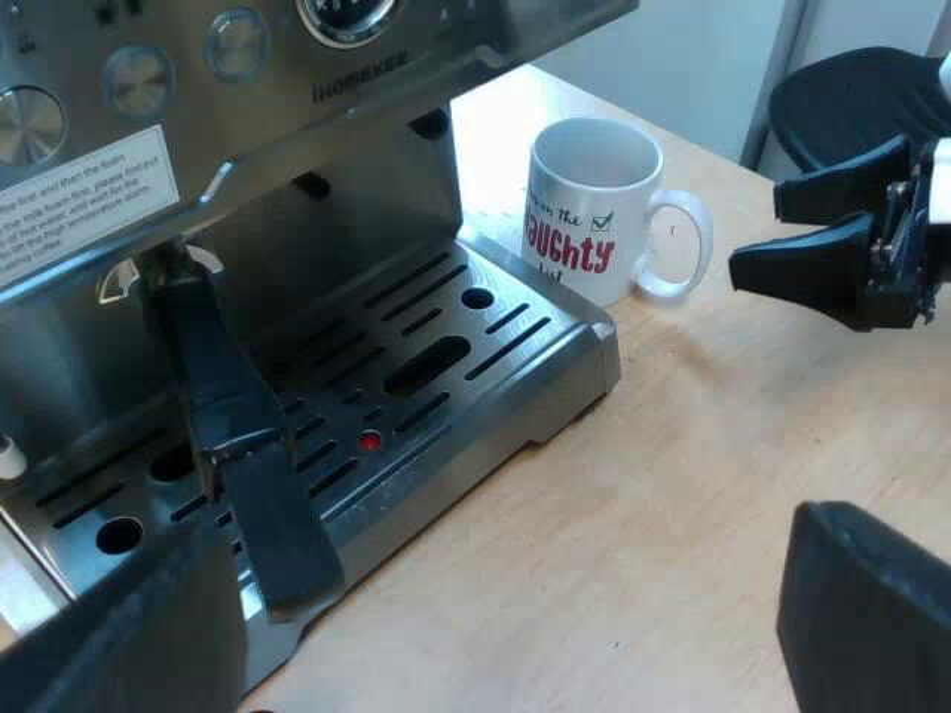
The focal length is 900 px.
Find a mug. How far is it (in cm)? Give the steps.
Location: (595, 201)
Edge pixels: (616, 119), (616, 302)
Size in pixels = 302 - 119 = 183 px
Real size ≈ 11.5 cm
Depth = focal length * real size / size in pixels = 900 * 11.5 / 183 = 56.6 cm
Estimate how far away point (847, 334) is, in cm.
58.0
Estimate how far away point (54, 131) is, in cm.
21.4
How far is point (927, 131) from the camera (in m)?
1.12
